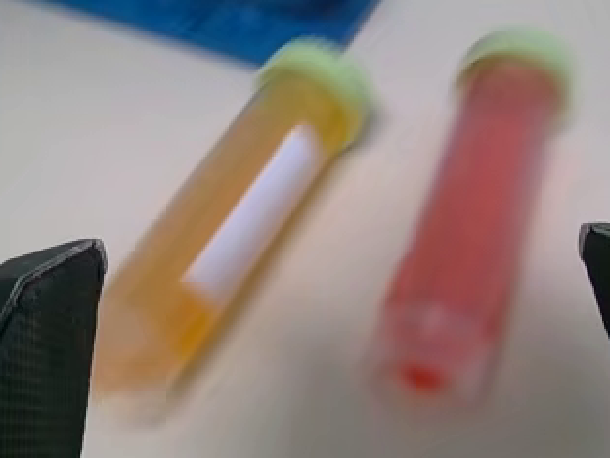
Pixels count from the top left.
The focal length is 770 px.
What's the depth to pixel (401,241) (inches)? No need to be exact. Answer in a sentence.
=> It's about 8 in away.
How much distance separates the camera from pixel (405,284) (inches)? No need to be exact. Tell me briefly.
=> Roughly 7 in from the viewpoint.
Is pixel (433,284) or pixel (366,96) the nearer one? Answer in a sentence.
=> The closer one is pixel (433,284).
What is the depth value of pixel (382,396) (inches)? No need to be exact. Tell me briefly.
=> About 7 in.
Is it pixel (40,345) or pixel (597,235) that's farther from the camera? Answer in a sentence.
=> That's pixel (597,235).
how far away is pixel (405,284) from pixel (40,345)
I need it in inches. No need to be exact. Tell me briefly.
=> 4 in
